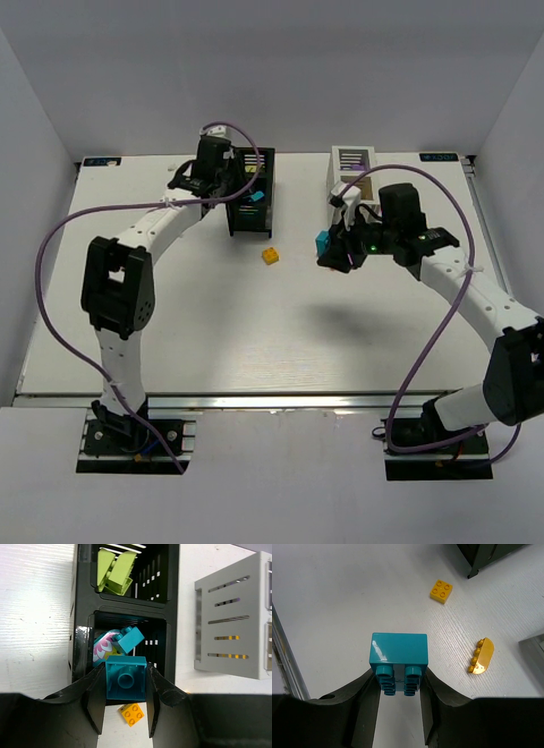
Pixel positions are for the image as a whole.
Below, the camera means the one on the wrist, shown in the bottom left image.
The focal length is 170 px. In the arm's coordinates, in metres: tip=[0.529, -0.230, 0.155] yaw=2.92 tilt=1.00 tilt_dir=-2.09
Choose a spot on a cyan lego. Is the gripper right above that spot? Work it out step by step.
Cyan lego: at (125, 682)
Where the gripper would land: (126, 666)
Gap right in the picture ≈ -0.006 m
Gap up in the picture ≈ -0.013 m
Picture right, in the arm's axes = (cos(yaw), sin(yaw)) = (cos(2.92), sin(2.92)) = (-0.976, 0.220)
Picture up, in the arm's axes = (-sin(yaw), cos(yaw)) = (-0.220, -0.976)
Move = gap right × picture right + gap up × picture up = -0.006 × (-0.976, 0.220) + (-0.013) × (-0.220, -0.976) = (0.009, 0.011) m
New position = tip + move = (0.529, -0.230) + (0.009, 0.011) = (0.538, -0.219) m
Length of the move = √(0.009² + 0.011²) = 0.014 m
Lined up (within 0.02 m)? 0.014 < 0.02, so yes
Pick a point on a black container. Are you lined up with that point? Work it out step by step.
Black container: at (81, 620)
Where the gripper would land: (126, 666)
Gap right in the picture ≈ -0.039 m
Gap up in the picture ≈ 0.038 m
Picture right, in the arm's axes = (cos(yaw), sin(yaw)) = (cos(2.92), sin(2.92)) = (-0.976, 0.220)
Picture up, in the arm's axes = (-sin(yaw), cos(yaw)) = (-0.220, -0.976)
Move = gap right × picture right + gap up × picture up = -0.039 × (-0.976, 0.220) + 0.038 × (-0.220, -0.976) = (0.030, -0.046) m
New position = tip + move = (0.529, -0.230) + (0.030, -0.046) = (0.559, -0.276) m
Length of the move = √(0.030² + (-0.046)²) = 0.055 m
Lined up (within 0.02 m)? 0.055 ≥ 0.02, so no
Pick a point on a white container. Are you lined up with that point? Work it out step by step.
White container: at (237, 620)
Where the gripper would land: (126, 666)
Gap right in the picture ≈ 0.207 m
Gap up in the picture ≈ 0.067 m
Picture right, in the arm's axes = (cos(yaw), sin(yaw)) = (cos(2.92), sin(2.92)) = (-0.976, 0.220)
Picture up, in the arm's axes = (-sin(yaw), cos(yaw)) = (-0.220, -0.976)
Move = gap right × picture right + gap up × picture up = 0.207 × (-0.976, 0.220) + 0.067 × (-0.220, -0.976) = (-0.217, -0.020) m
New position = tip + move = (0.529, -0.230) + (-0.217, -0.020) = (0.312, -0.250) m
Length of the move = √((-0.217)² + (-0.020)²) = 0.218 m
Lined up (within 0.02 m)? 0.218 ≥ 0.02, so no
